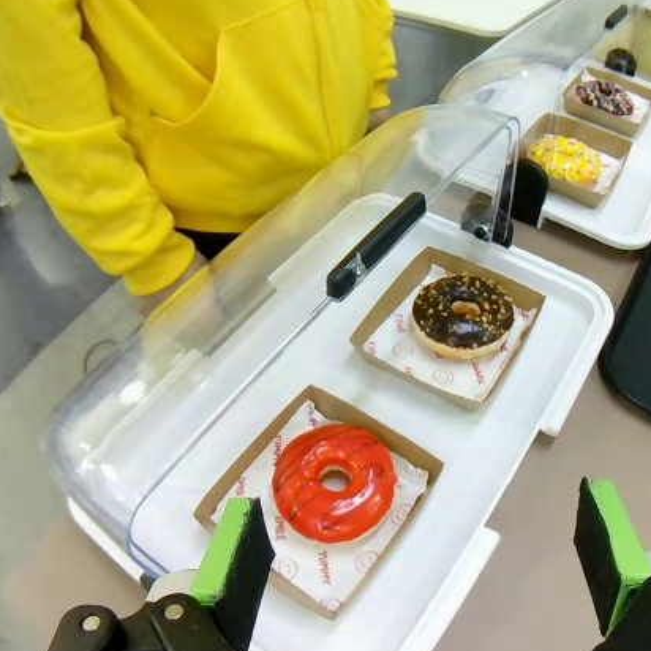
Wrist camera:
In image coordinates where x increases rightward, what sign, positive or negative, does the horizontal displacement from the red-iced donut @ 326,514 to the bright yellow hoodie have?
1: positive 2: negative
2

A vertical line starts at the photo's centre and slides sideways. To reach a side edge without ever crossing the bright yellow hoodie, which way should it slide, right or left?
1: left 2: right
2

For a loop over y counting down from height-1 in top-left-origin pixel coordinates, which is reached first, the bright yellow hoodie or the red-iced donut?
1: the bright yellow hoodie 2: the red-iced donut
2

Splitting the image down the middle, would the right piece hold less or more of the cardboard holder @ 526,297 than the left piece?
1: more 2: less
1

